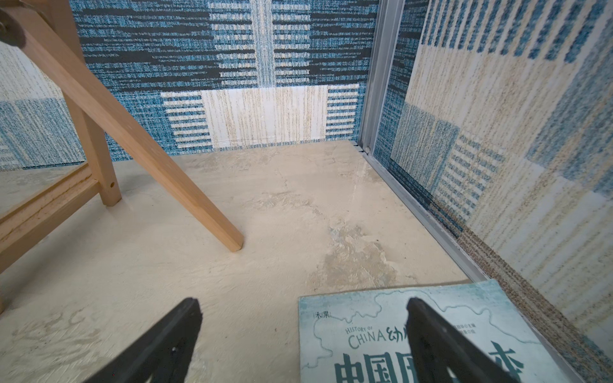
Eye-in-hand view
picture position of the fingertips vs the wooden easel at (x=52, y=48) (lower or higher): lower
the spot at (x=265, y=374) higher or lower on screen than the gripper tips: lower
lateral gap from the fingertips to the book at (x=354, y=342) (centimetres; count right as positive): 4.2
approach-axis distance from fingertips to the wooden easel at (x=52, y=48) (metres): 0.099
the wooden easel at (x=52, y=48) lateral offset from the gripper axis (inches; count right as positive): -6.5
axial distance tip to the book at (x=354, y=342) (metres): 0.045
